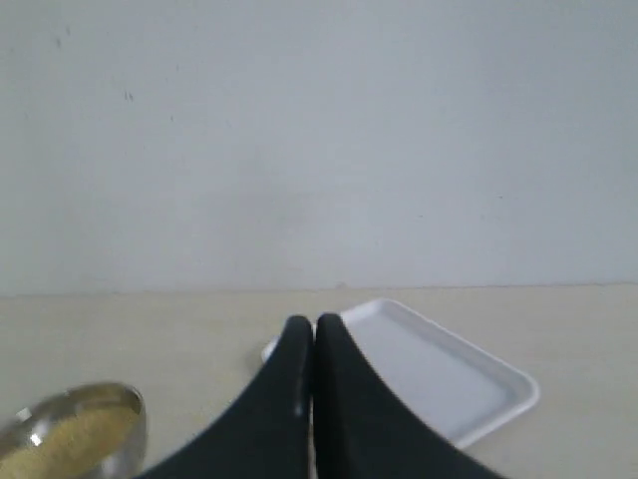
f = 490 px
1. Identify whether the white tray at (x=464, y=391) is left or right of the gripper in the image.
Right.
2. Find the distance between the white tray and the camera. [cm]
47.6 cm.
